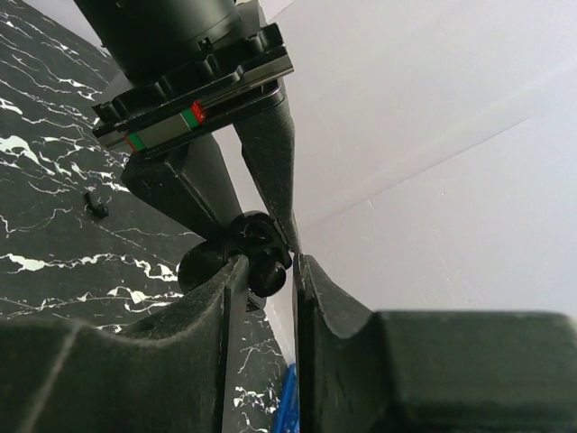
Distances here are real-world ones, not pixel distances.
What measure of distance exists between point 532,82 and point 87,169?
617 millimetres

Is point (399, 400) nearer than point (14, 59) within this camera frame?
Yes

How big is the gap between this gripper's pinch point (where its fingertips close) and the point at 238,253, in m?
0.019

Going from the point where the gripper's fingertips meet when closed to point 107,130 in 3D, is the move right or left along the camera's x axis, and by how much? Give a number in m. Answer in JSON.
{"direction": "left", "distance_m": 0.061}

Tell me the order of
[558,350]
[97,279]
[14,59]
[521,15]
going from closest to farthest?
[558,350] → [97,279] → [14,59] → [521,15]

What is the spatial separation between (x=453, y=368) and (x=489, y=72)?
0.634 m

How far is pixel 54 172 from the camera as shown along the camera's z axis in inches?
14.32

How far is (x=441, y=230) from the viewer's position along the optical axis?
1.775 ft

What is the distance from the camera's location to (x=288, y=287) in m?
0.620

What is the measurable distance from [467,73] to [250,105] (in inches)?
21.69

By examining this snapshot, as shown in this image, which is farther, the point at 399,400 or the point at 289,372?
the point at 289,372

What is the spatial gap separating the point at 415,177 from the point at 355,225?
12.3 centimetres

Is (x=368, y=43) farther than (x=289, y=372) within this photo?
Yes

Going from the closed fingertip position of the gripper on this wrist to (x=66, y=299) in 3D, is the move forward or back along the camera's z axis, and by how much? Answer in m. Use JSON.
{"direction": "forward", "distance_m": 0.157}

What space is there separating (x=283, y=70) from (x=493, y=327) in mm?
111

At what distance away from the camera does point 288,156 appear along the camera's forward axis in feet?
0.459

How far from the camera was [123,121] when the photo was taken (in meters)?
0.130

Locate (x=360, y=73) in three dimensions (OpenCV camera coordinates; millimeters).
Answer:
(125, -257, 620)

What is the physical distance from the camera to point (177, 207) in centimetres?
15.2

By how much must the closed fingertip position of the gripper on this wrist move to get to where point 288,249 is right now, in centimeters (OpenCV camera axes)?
(0.8, -0.2, 2.5)

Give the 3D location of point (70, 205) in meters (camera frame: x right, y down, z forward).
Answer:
(-0.224, -0.015, 0.361)

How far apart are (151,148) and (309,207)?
50.1cm

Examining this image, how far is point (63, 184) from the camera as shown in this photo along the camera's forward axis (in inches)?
14.42

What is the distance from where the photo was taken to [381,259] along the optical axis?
57.2cm

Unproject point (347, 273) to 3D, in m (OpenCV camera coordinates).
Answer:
(0.097, 0.089, 0.590)

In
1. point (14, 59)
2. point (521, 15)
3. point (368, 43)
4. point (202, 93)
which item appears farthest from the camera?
point (368, 43)

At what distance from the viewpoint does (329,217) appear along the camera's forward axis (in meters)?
0.613
